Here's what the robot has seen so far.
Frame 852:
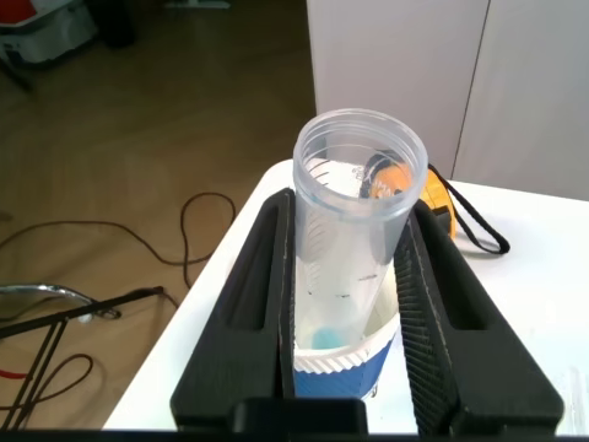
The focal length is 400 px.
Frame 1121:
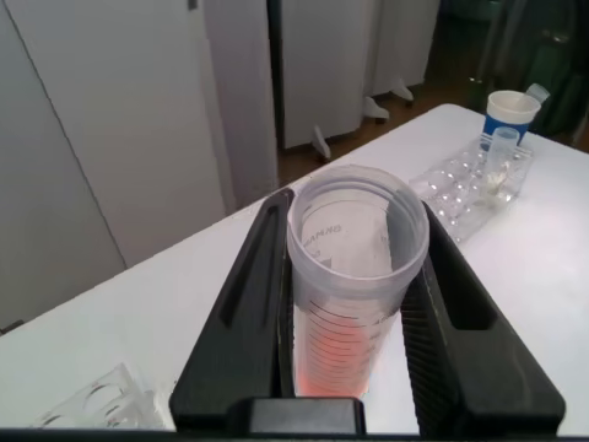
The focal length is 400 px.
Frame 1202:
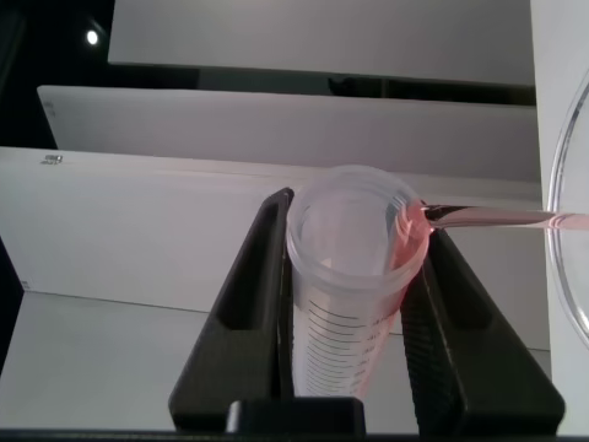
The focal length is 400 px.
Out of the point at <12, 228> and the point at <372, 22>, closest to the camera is the point at <12, 228>.
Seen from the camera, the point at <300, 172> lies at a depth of 2.8 ft.
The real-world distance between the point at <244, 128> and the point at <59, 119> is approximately 1.9 ft.
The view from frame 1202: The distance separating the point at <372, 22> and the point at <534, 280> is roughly 3.4 ft.
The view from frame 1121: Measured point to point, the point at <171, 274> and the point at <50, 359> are 0.5 ft apart.
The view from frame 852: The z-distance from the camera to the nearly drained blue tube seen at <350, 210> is 0.3 ft.
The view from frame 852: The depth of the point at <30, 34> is 7.9 ft.
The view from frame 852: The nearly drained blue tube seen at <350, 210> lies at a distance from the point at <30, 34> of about 9.9 ft.
